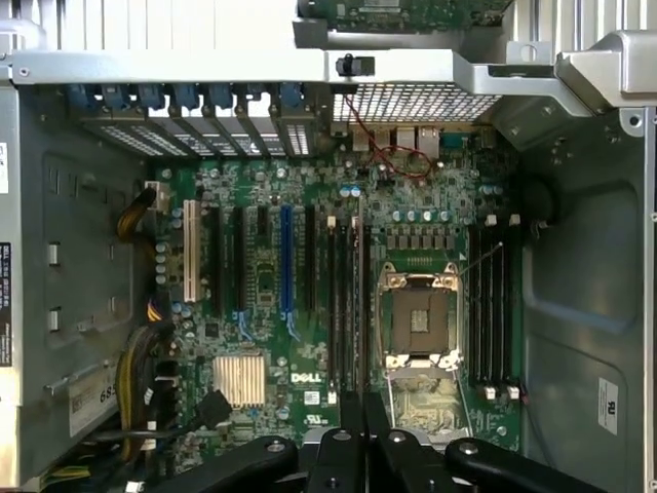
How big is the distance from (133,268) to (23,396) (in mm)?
134

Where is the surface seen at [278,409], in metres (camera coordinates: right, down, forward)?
(-0.043, 0.140, 0.358)

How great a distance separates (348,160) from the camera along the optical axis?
356 millimetres

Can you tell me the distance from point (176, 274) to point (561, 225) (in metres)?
0.316

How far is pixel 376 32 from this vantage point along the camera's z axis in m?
0.357

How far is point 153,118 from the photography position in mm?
248

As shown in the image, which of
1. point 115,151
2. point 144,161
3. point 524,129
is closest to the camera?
point 524,129

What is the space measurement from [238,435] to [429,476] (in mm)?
313

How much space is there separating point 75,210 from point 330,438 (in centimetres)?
22.9

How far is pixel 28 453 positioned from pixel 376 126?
312 millimetres

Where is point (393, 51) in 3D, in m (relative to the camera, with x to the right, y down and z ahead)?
(0.034, -0.101, 0.204)

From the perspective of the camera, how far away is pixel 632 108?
20.8 cm

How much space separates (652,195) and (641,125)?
0.121ft

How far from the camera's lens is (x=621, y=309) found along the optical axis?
9.05 inches

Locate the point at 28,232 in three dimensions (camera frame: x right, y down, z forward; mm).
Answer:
(-160, -10, 214)

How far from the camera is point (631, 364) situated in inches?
8.77

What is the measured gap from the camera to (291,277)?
35.2 cm

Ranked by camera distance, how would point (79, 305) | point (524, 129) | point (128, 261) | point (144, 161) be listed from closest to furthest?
point (79, 305) → point (524, 129) → point (128, 261) → point (144, 161)

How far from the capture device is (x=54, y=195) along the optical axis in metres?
0.234

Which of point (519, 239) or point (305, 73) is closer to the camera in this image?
point (305, 73)

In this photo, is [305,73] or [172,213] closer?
[305,73]

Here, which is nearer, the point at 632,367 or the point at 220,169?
the point at 632,367

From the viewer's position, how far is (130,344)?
27.4cm
